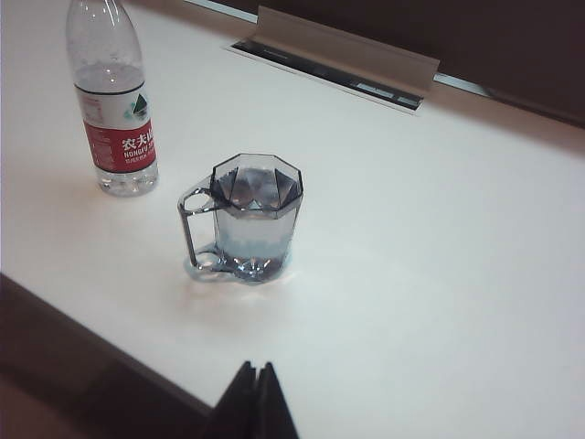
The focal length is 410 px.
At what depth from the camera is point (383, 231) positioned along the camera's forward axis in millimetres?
483

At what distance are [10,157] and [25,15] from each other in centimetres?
49.6

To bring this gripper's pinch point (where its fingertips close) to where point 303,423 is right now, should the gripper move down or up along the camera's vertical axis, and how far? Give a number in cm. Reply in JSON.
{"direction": "down", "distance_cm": 11.8}

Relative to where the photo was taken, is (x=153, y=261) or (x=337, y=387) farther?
(x=153, y=261)

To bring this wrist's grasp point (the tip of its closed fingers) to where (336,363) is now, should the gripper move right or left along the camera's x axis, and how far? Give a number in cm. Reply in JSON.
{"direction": "right", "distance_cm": 4.2}

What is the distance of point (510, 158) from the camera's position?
63.2 cm

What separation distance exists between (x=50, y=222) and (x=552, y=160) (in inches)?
27.12

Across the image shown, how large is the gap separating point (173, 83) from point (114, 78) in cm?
32.6

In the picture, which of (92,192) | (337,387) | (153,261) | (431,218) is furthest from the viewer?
(431,218)

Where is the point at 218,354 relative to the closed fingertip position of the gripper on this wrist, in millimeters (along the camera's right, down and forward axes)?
(-58, 77, 252)

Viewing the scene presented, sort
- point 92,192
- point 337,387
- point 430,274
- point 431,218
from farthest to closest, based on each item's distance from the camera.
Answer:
point 431,218, point 92,192, point 430,274, point 337,387

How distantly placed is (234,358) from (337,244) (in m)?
0.171

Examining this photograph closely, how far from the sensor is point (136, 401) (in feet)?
3.537

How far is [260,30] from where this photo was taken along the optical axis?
0.866 m

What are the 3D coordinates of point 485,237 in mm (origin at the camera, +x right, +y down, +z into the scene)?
(223, 23, 495)

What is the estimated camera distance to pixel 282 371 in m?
0.344

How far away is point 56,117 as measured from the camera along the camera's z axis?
0.573 m

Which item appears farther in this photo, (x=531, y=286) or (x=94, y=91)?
(x=531, y=286)

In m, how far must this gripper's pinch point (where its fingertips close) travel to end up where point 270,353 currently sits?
0.270

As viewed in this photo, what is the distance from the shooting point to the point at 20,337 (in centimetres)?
117.1

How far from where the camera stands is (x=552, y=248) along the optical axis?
1.625 feet

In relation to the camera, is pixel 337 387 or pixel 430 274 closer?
pixel 337 387

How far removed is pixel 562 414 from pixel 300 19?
756mm

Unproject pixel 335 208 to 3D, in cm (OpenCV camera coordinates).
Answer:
(4.6, -1.1, 50.2)

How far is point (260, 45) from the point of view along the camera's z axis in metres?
0.842

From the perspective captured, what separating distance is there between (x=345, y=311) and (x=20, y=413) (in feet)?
3.419

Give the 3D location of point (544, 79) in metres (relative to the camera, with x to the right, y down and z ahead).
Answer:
(0.422, -0.238, 0.714)
